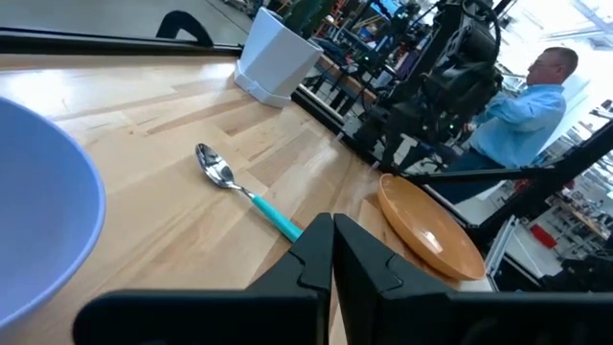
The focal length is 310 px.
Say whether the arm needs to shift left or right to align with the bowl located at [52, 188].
Left.
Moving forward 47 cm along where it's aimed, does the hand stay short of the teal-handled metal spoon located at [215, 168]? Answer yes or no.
No.
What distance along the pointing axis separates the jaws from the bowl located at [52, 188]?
5.9 cm.
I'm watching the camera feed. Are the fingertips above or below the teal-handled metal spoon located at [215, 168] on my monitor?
Below.
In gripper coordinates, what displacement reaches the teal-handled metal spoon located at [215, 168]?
Left: 11.6 cm, down: 5.6 cm, forward: 23.5 cm.
